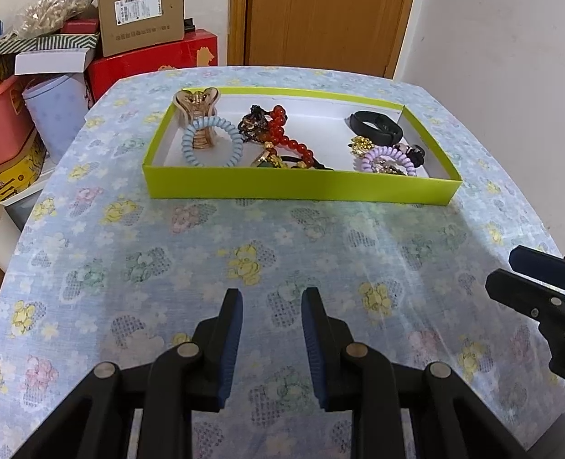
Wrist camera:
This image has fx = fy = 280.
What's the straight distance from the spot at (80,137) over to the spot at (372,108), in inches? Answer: 14.3
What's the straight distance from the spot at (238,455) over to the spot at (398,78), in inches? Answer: 66.1
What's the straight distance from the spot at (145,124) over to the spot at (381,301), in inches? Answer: 11.9
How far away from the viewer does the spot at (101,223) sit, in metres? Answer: 0.188
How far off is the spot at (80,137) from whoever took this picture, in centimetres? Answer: 26.1
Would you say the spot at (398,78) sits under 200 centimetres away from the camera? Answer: Yep.
